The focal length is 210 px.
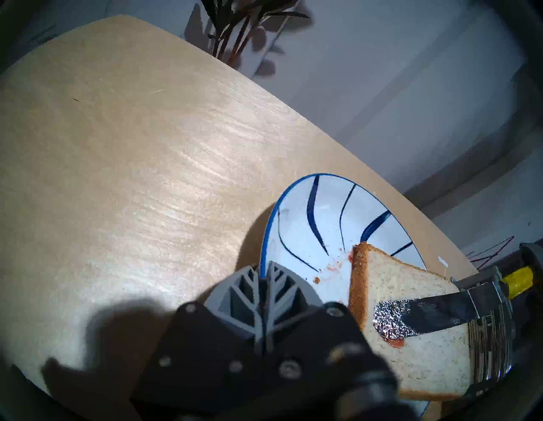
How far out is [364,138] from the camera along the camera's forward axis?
140.2 cm

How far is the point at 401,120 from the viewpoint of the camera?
4.106ft

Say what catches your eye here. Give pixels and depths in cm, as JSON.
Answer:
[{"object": "bread", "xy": [417, 361], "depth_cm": 12.1}, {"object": "blade", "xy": [426, 311], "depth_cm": 14.6}]

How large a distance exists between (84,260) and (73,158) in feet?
0.21

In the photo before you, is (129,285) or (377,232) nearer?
(129,285)

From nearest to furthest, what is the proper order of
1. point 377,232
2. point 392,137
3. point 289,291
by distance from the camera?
point 289,291, point 377,232, point 392,137

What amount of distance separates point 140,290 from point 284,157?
0.18 meters

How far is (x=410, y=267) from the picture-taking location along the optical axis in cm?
17.9

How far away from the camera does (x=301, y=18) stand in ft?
3.53

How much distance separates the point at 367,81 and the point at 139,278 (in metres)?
1.66

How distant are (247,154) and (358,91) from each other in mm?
1529

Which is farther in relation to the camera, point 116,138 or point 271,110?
point 271,110

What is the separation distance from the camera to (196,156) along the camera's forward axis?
159mm

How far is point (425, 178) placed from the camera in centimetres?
175.1

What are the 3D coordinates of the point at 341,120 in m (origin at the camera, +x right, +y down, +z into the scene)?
(0.569, -0.672, 1.527)

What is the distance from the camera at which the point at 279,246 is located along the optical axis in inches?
5.71

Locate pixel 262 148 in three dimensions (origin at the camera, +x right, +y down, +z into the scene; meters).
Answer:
(-0.005, -0.062, 0.210)

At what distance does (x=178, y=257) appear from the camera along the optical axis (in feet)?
0.38
